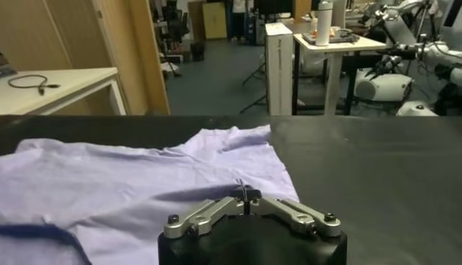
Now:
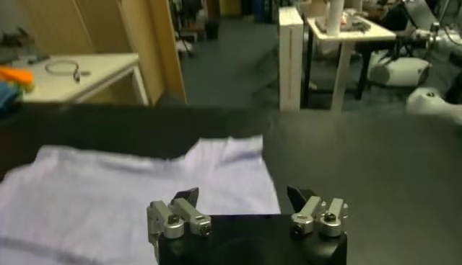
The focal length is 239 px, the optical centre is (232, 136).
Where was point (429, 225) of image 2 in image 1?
out of view
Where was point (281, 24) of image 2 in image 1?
[269, 34]
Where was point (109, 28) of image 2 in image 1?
[89, 45]
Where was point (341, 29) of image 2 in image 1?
[330, 41]
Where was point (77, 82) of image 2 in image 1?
[42, 94]
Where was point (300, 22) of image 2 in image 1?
[289, 33]
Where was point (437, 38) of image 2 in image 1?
[425, 49]
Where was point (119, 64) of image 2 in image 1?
[94, 77]
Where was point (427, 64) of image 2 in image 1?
[410, 79]
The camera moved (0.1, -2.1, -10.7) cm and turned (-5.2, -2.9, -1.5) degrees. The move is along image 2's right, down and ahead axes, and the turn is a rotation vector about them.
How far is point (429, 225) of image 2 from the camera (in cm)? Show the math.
Match in image 1: out of view, so can't triangulate
Depth by eye ≈ 33.5 cm
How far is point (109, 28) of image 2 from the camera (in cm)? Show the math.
Match in image 1: (89, 45)
Lens distortion: small
With the camera's turn undone = (89, 45) rotated by (5.2, 2.9, 1.5) degrees = (102, 19)
Disparity in y = 19 - 28 = -9 px, too small to triangulate
Depth by eye ≈ 196.0 cm
